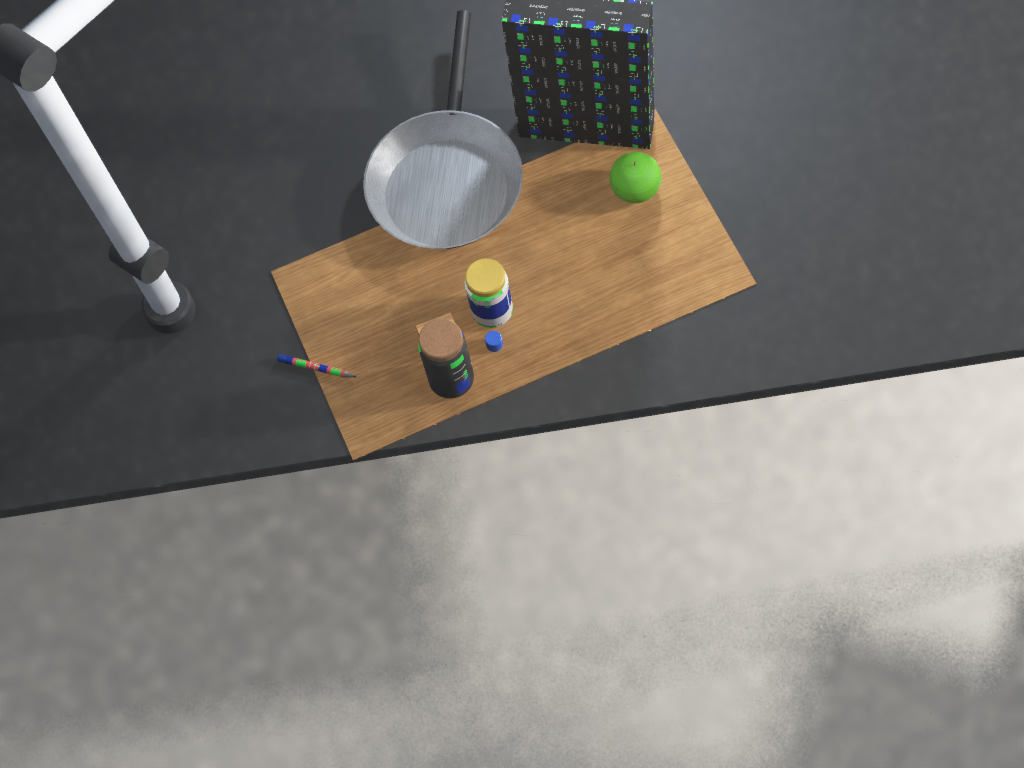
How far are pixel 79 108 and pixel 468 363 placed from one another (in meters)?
0.82

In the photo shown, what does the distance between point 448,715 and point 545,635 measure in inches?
9.19

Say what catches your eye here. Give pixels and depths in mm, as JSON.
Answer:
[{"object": "pan", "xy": [444, 170], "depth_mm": 2643}, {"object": "marker", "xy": [313, 366], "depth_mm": 2516}]

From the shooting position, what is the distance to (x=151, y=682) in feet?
10.75

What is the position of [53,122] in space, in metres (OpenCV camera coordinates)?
(-0.550, -0.314, 2.080)

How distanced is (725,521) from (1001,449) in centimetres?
54.9

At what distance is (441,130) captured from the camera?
8.715 ft

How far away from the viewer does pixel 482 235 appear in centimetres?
254.3

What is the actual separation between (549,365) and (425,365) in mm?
195

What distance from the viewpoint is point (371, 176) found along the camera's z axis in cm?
261.4

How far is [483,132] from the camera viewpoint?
8.656 feet

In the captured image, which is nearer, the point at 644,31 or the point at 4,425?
the point at 644,31

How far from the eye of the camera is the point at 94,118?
274.6cm

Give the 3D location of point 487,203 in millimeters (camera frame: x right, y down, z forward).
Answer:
(-37, -272, 2613)

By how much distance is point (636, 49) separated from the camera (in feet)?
7.89

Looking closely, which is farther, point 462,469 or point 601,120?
point 462,469

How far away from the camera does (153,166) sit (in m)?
2.70

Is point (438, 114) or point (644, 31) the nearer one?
point (644, 31)
